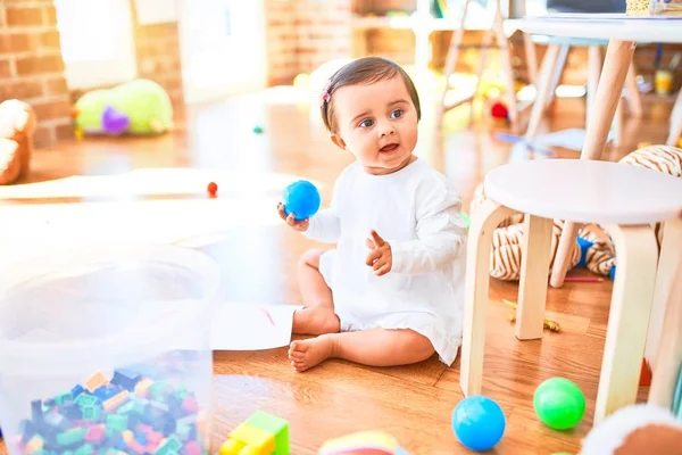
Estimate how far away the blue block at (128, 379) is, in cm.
84.2
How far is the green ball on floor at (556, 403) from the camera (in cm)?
86.1
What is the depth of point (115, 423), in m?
0.783
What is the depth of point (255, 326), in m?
1.118
